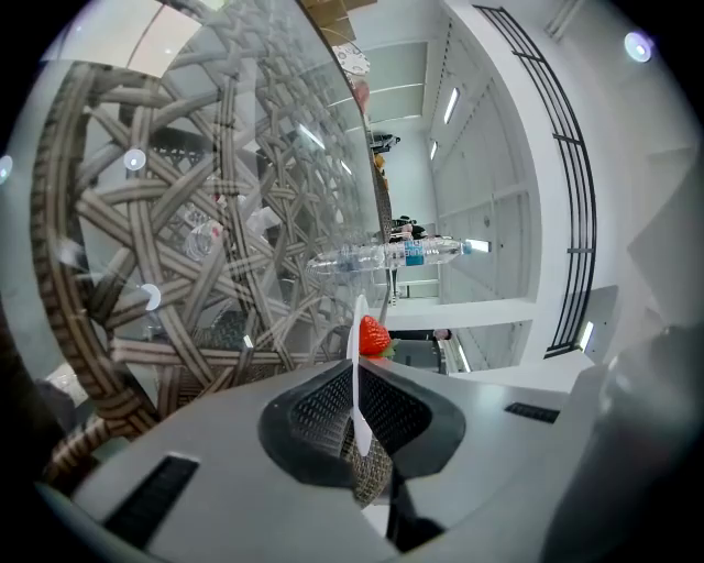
I need the actual distance from the spot at (504,269) to the spot at (425,350), not the on-screen one. Report lengths in m.
=> 2.27
Looking at this photo, is the spot at (504,269) farther from the camera than the spot at (493,271)?
=> no
What depth would a depth sensor at the camera report for the spot at (488,343), in m?
=> 2.76
how far is it the spot at (493,271) to the spot at (488,343)
Report lengths in m.
=> 1.52
Can you tell how far the spot at (425,350) is from the camera, in m?
=> 1.31
If I'm looking through this camera, how far away is the spot at (484,199), in m?
=> 2.48
The spot at (433,197) — depth, in m?
=> 5.09
